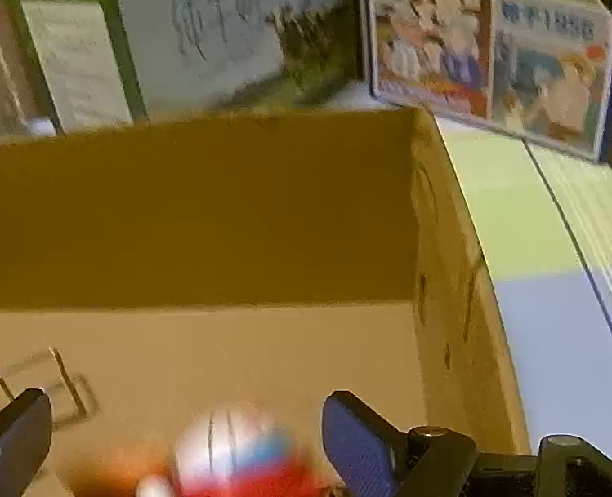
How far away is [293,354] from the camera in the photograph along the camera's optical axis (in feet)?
1.10

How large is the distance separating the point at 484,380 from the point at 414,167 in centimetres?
13.4

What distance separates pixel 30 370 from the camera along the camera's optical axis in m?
0.33

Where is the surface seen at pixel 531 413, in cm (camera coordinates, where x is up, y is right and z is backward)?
(-8.4, 12.0, -29.7)

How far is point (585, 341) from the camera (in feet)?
1.08

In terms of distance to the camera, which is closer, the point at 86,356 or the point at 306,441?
the point at 306,441

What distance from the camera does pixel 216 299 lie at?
0.36 m

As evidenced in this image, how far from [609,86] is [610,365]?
0.22 m

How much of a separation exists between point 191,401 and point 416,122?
182 mm

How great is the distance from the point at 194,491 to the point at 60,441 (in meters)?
0.20

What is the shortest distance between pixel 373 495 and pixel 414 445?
0.01 metres

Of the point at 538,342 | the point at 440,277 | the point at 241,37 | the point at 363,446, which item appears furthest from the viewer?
the point at 241,37

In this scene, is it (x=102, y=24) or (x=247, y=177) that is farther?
(x=102, y=24)

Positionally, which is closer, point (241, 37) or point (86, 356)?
point (86, 356)

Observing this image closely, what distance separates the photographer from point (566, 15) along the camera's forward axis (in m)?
0.40

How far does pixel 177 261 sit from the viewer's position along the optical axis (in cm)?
33.6

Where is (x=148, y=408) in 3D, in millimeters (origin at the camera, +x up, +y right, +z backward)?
(-86, -82, -310)

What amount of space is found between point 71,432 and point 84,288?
0.304 feet

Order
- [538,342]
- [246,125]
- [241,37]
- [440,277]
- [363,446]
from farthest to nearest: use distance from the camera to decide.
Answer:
[241,37] → [538,342] → [246,125] → [440,277] → [363,446]

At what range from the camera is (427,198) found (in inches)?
10.33

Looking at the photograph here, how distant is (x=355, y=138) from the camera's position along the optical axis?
28.4 centimetres

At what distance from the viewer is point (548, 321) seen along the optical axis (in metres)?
0.34

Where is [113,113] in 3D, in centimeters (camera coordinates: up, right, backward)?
(9.2, -12.8, -39.3)
